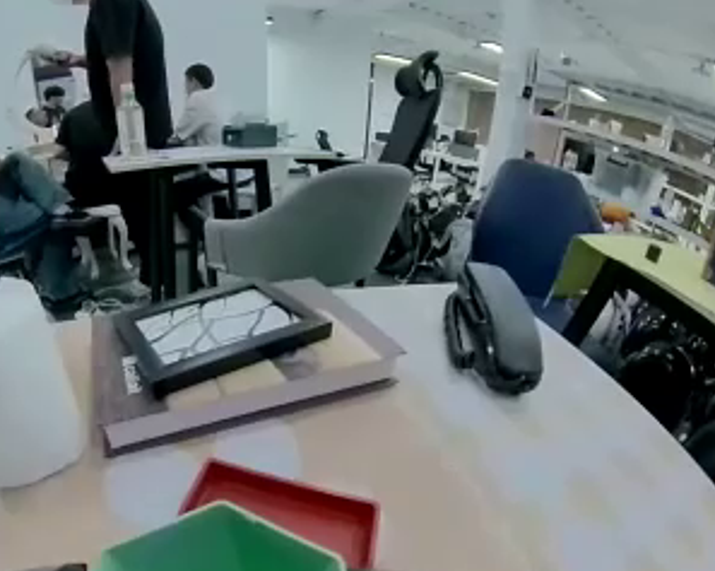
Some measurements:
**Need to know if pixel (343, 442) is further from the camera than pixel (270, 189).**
no

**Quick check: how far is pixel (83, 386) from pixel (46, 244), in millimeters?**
about 1558 mm

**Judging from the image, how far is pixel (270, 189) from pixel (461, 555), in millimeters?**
about 1231 mm

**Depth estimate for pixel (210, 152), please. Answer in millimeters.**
about 1072 mm

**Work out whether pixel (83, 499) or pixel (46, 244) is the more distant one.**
pixel (46, 244)

